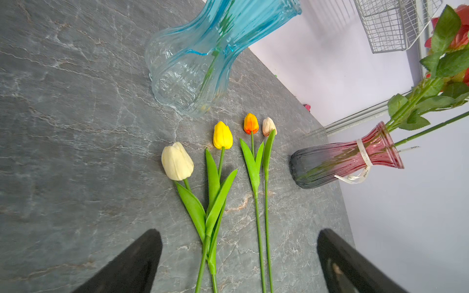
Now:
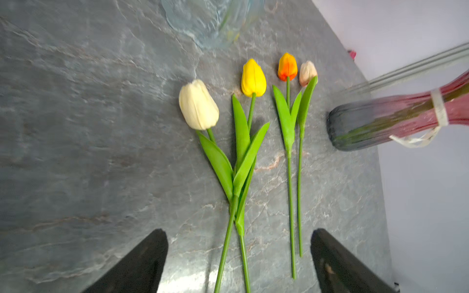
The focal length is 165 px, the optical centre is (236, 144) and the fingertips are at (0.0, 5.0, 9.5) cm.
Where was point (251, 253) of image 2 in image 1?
out of view
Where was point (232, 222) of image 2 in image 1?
[204, 261]
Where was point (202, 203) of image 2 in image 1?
[178, 245]
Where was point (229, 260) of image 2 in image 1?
out of view
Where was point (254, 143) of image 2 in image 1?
[223, 188]
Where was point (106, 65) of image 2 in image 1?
[105, 134]
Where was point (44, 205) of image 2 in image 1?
[40, 254]
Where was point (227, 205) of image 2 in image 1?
[200, 246]
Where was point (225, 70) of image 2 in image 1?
[200, 130]
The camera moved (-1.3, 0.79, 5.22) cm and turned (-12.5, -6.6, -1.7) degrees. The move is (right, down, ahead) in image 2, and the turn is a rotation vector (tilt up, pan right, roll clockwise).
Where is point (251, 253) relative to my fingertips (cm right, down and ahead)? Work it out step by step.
Same point in image 1: out of view, so can't triangulate
Depth by eye ≈ 20.3 cm
Right of the camera ≈ 1.9 cm
Down from the camera ≈ 12.6 cm
From the fingertips = (right, down, depth) - fingertips = (1.9, 12.6, 20.3) - (0.0, 5.0, 9.5) = (1.9, 7.6, 10.8) cm
Between the fingers? no
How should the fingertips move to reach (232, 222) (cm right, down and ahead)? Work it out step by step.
Same point in image 1: (204, 261)
Lens distortion: small, but non-square pixels can throw off triangulation
Depth by eye ≈ 17.7 cm
Right of the camera ≈ -0.4 cm
Down from the camera ≈ 7.9 cm
From the fingertips = (right, down, depth) - fingertips = (-0.4, 7.9, 17.7) - (0.0, 5.0, 9.5) = (-0.4, 2.9, 8.2) cm
Between the fingers? no
